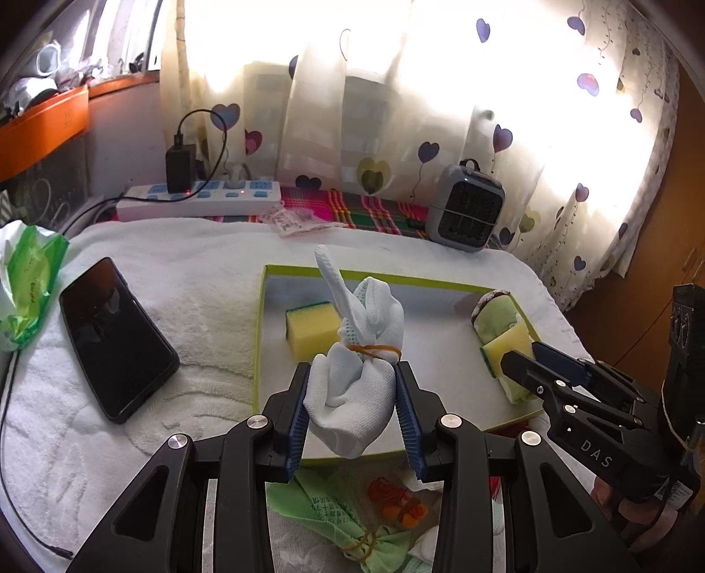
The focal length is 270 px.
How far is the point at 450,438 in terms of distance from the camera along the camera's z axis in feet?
0.228

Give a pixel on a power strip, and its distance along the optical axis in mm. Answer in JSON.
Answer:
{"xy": [198, 198], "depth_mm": 309}

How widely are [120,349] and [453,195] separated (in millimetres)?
432

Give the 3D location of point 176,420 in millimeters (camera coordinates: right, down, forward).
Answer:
(-115, 80, 139)

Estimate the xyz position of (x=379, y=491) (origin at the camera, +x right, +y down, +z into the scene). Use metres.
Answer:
(0.017, 0.119, 0.138)

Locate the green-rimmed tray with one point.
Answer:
[260, 335]

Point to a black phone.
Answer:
[115,339]

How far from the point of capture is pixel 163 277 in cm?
21.4

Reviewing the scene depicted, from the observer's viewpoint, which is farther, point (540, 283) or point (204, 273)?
point (540, 283)

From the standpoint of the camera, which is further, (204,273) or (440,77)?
(440,77)

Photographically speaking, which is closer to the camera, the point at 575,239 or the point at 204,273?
the point at 204,273

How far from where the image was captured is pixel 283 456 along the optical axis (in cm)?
6.7

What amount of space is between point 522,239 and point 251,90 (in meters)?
0.696

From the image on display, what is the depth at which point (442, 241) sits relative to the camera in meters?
0.407

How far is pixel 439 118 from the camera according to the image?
0.372 metres

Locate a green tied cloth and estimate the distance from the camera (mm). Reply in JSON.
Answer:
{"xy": [353, 533], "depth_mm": 104}

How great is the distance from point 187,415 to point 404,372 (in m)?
0.144

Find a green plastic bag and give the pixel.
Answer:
[27, 286]

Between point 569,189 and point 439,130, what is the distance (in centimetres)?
45.4

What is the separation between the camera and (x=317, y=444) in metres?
0.154

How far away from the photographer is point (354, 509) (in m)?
0.125

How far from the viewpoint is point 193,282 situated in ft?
0.715
